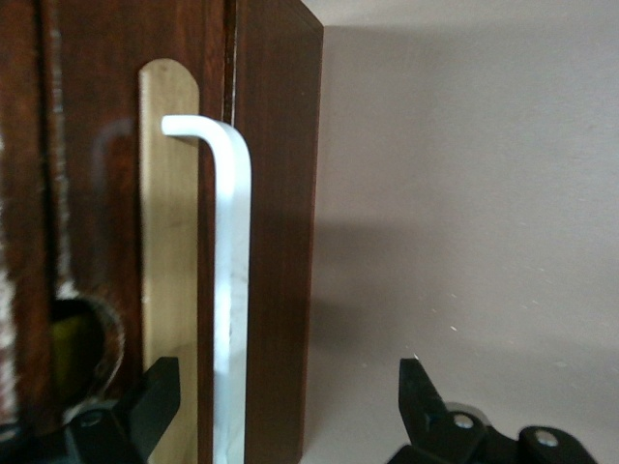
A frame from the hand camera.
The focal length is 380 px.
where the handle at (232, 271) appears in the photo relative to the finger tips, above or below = above
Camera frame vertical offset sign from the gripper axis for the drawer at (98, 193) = up
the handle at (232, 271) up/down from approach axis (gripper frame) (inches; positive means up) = 2.0
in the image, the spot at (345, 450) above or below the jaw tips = below
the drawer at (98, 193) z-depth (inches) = 4.8
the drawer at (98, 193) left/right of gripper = left
